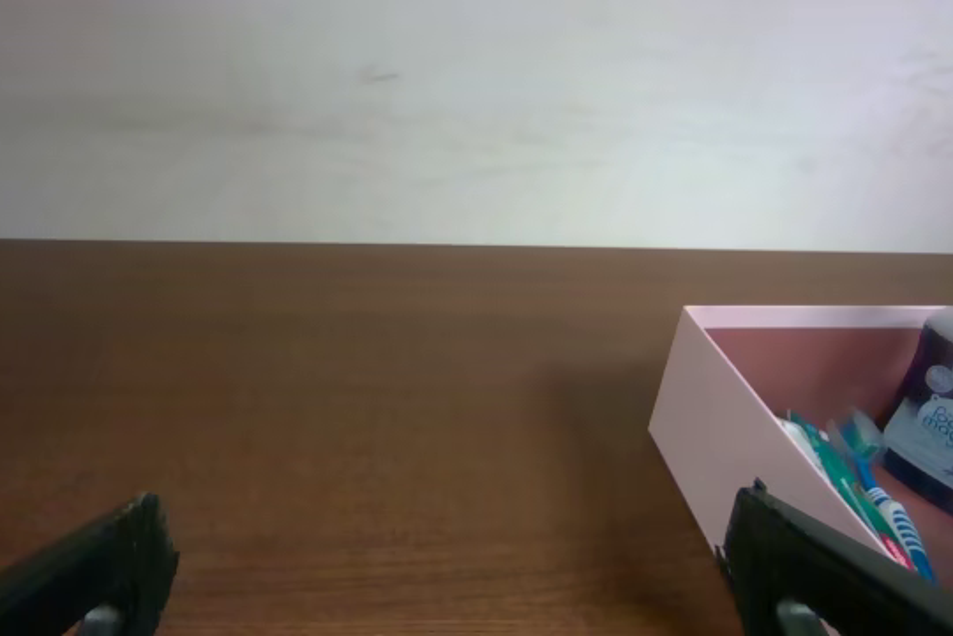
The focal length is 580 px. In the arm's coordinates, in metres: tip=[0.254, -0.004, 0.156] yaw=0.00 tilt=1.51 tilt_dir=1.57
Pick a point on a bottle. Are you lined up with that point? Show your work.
Bottle: at (952, 426)
Spot straight below the gripper: below the image
Error right in the image: about 0.270 m
Error up in the image: about 0.167 m
Image right, in the arm's axes = (cos(yaw), sin(yaw)) = (cos(0.00), sin(0.00)) = (1.000, 0.000)
Image up, in the arm's axes = (-sin(yaw), cos(yaw)) = (0.000, 1.000)
Move = error right * image right + error up * image up = 0.270 * (1.000, 0.000) + 0.167 * (0.000, 1.000) = (0.270, 0.167) m
New position = tip + move = (0.254, -0.004) + (0.270, 0.167) = (0.524, 0.163) m
Length of the move = sqrt(0.270^2 + 0.167^2) = 0.317 m
Lined up (within 0.02 m)? 0.317 >= 0.02, so no
